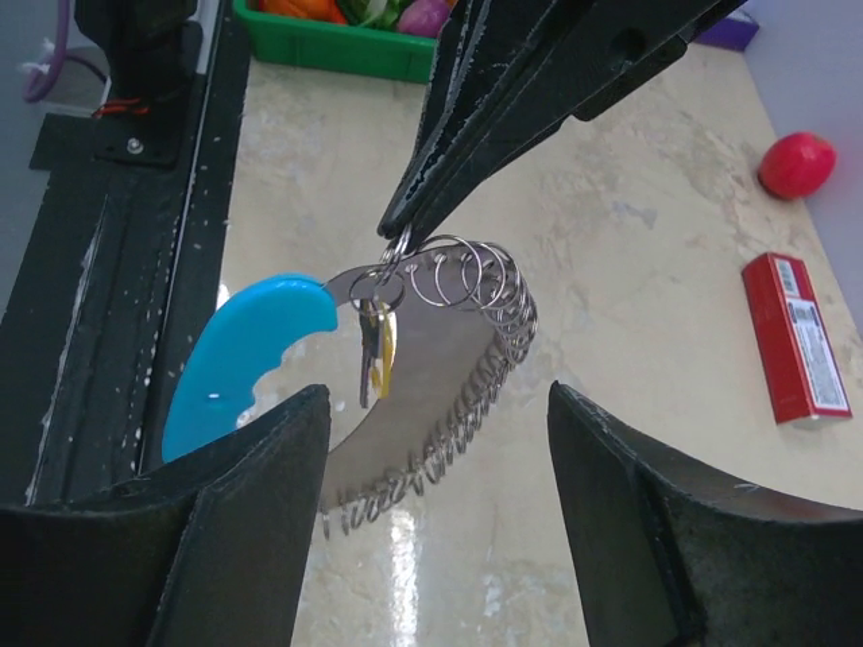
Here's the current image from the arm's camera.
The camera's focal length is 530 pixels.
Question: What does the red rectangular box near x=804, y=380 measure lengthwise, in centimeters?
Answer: 19.0 cm.

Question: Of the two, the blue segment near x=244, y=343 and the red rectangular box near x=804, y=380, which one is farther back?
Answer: The red rectangular box.

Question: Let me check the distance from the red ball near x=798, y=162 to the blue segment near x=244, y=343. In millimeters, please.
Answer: 714 mm.

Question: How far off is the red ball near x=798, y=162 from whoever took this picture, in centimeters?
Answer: 63.5 cm.

